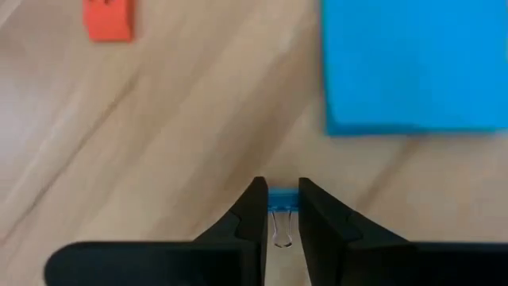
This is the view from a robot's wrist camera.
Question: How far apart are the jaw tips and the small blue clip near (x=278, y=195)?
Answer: 4 millimetres

